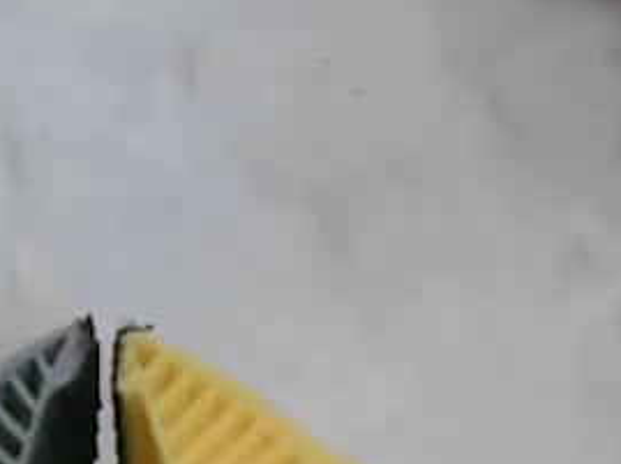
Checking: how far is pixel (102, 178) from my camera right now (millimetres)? 184 mm.
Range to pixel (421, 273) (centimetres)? It's roughly 17.5 cm from the lens.
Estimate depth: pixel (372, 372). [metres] About 0.170 m.
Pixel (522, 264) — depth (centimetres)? The depth is 17.5 cm.
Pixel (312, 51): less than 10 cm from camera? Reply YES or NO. NO
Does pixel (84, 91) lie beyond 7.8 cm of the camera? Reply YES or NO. YES
